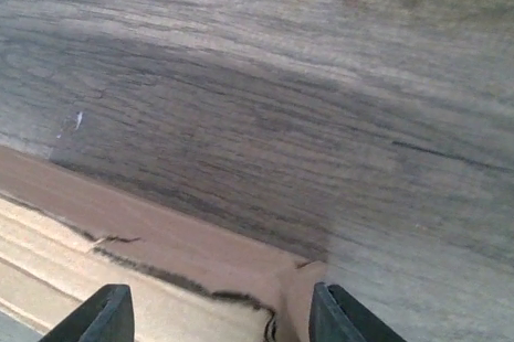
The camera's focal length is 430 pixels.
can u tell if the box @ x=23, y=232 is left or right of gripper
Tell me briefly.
left
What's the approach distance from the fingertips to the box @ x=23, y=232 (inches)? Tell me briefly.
2.3 inches along the approach axis.
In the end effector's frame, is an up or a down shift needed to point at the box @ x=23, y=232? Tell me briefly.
It's down.
